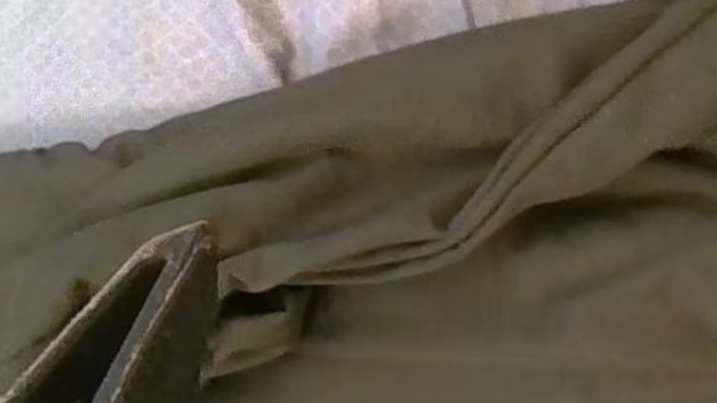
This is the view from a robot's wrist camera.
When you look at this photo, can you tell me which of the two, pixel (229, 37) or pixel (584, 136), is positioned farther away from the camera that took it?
Pixel (229, 37)
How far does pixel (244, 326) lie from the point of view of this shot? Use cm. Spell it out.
Thirty-two centimetres
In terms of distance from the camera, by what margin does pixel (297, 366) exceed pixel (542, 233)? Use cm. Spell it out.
Four centimetres
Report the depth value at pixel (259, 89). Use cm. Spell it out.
Thirty-six centimetres
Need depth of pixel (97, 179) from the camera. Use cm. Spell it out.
Thirty-seven centimetres
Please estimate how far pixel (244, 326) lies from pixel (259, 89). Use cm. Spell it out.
Ten centimetres
